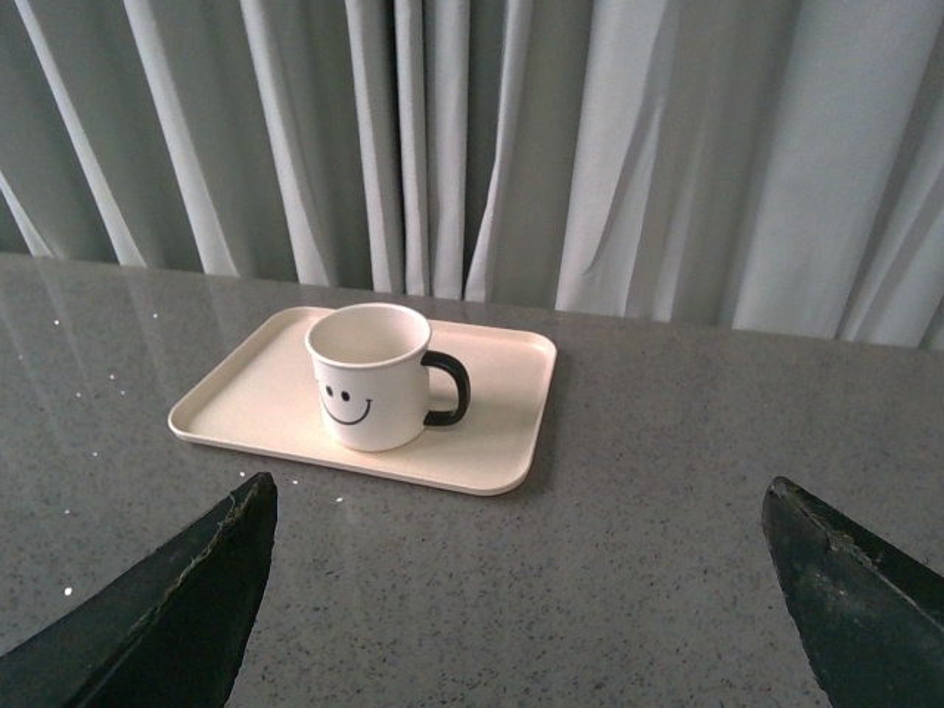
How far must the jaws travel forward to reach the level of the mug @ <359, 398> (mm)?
roughly 280 millimeters
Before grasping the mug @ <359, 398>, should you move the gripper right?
no
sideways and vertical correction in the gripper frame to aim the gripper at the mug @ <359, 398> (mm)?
91 millimeters to the left / 168 millimeters down
